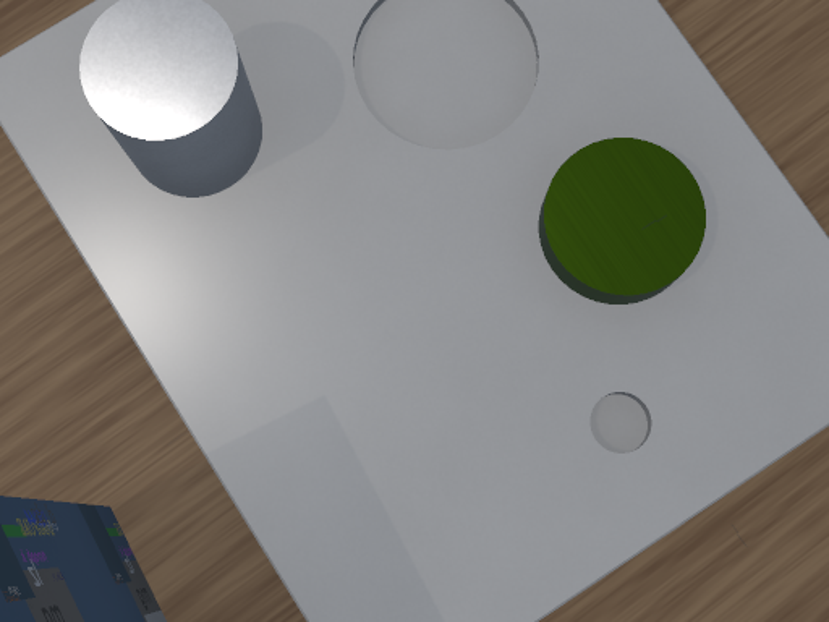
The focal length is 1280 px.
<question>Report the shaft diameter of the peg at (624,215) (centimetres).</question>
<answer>3</answer>
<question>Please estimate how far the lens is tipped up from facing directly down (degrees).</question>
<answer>10</answer>
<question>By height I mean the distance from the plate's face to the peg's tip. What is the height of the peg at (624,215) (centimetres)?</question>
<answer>1</answer>
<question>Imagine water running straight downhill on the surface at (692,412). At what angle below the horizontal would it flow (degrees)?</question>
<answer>0</answer>
